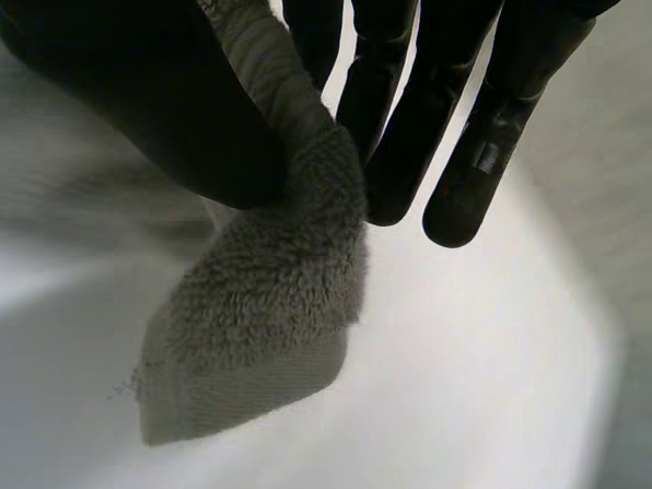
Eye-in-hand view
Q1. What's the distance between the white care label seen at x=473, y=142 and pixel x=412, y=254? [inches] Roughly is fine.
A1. no white care label in view

Q2. Depth estimate for pixel x=443, y=344, please. [inches] Roughly is fine.
A2. 14 inches

Q3. Measure pixel x=499, y=342 to pixel x=277, y=432, straight line. [inches] Roughly is fine.
A3. 10 inches

